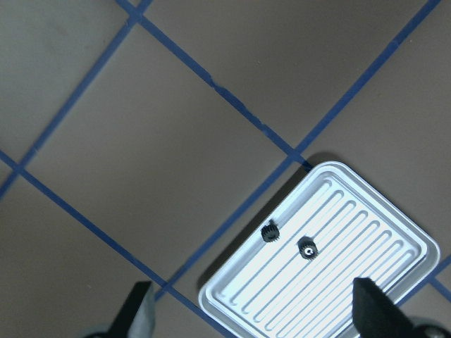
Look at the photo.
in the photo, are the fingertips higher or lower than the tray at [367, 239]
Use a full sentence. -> In the photo, the fingertips appear lower than the tray at [367, 239].
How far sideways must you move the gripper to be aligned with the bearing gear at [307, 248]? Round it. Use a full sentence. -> The left/right gap between the gripper fingers and the bearing gear at [307, 248] measures 9 centimeters to the right.
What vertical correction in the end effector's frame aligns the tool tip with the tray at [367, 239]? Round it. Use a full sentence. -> The up/down offset of the tray at [367, 239] from the tool axis, in gripper coordinates, is 6 centimeters down.
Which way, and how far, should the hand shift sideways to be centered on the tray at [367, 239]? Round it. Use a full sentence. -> Taken left-right from the claw, the tray is located 16 centimeters to the right.
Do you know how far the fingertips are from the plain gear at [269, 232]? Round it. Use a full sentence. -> The distance separating the plain gear at [269, 232] from the fingertips is 24 centimeters.
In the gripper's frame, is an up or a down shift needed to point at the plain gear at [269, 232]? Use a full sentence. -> For pointing at the plain gear at [269, 232], the required vertical shift in gripper coordinates is down.
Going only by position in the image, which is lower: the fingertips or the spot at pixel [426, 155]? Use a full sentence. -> The fingertips are lower in the image.
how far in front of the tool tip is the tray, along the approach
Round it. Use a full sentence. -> The fingertips would come level with the tray after a forward move of 24 centimeters.
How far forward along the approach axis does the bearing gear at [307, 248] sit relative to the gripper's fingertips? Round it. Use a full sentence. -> Looking down the gripper's axis, the fingertips are behind the bearing gear at [307, 248] by 24 centimeters.
